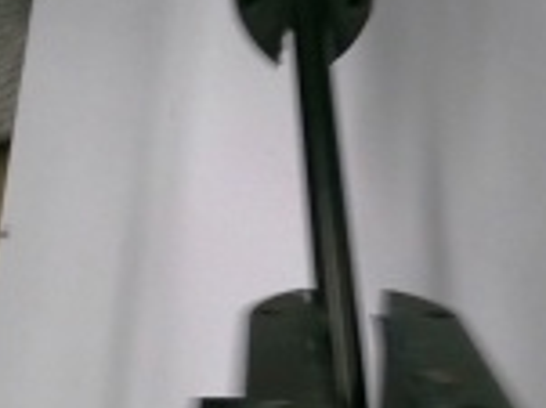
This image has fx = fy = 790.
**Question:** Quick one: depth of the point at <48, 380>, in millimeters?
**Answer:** 193 mm.

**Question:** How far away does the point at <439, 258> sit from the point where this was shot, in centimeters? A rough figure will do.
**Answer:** 21 cm.

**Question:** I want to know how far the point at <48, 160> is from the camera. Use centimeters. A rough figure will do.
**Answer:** 22 cm.

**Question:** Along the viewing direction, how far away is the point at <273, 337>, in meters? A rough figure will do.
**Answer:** 0.09 m.

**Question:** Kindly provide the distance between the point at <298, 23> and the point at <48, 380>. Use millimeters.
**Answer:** 119 mm.

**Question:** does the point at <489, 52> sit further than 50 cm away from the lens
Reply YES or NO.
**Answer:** NO.

